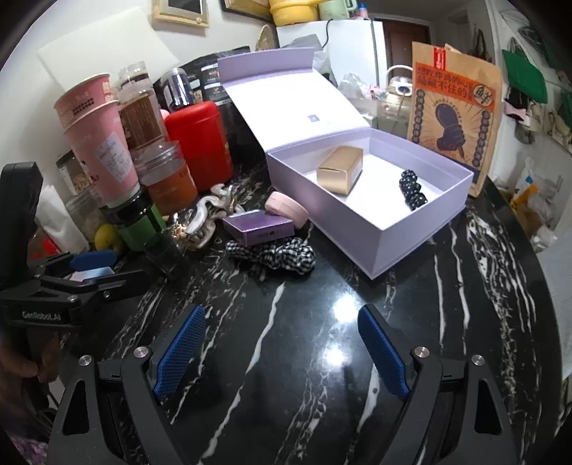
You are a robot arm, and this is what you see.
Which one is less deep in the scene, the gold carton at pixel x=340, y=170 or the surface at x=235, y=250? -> The surface at x=235, y=250 is the nearer one.
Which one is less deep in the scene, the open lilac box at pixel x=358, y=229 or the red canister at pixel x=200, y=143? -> The open lilac box is the nearer one.
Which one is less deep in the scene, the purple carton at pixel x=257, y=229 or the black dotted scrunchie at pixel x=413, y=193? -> The purple carton is the nearer one.
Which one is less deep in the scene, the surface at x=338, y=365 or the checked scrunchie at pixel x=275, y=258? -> The surface at x=338, y=365 is the nearer one.
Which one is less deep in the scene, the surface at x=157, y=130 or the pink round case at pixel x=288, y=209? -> The pink round case at pixel x=288, y=209 is the nearer one.
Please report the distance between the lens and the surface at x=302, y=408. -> I'd estimate 0.125 m.
